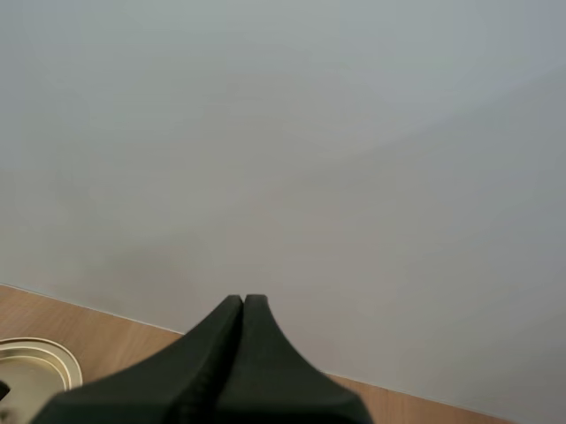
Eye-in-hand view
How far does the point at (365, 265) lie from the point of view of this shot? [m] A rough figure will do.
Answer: 0.36 m
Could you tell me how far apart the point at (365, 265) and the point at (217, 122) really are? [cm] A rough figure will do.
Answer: 20 cm
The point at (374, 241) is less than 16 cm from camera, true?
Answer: no
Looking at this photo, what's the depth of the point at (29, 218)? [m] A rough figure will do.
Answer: 0.43 m
